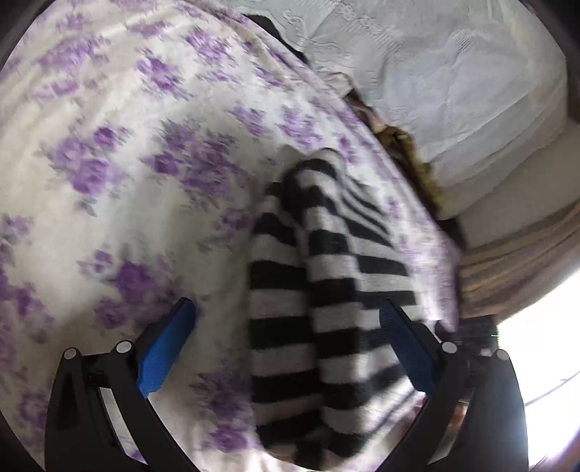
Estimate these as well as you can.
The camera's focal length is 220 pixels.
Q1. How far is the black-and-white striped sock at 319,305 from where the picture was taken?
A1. 0.107m.

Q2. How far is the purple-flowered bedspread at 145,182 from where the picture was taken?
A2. 0.103m.

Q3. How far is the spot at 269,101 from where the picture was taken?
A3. 0.226m.

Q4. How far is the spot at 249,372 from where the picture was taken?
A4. 0.107m.

